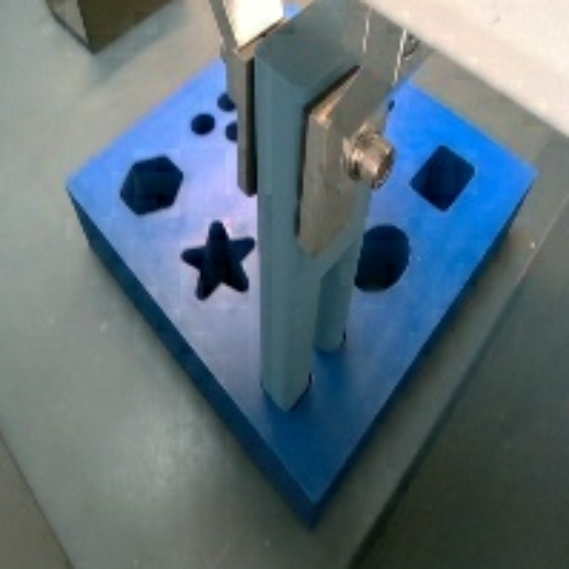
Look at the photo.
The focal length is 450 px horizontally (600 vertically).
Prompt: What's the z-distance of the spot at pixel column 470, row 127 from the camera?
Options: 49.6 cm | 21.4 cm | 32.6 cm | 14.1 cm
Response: 32.6 cm

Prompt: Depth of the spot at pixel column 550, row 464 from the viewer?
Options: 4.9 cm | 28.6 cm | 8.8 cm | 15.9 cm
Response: 15.9 cm

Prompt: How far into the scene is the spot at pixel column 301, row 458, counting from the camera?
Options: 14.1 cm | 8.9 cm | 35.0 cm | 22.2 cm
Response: 22.2 cm

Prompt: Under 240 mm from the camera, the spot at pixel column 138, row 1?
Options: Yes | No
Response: No

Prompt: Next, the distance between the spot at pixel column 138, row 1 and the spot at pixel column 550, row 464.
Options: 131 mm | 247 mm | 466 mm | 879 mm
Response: 466 mm

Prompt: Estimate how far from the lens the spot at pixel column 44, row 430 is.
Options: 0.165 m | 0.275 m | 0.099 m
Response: 0.275 m

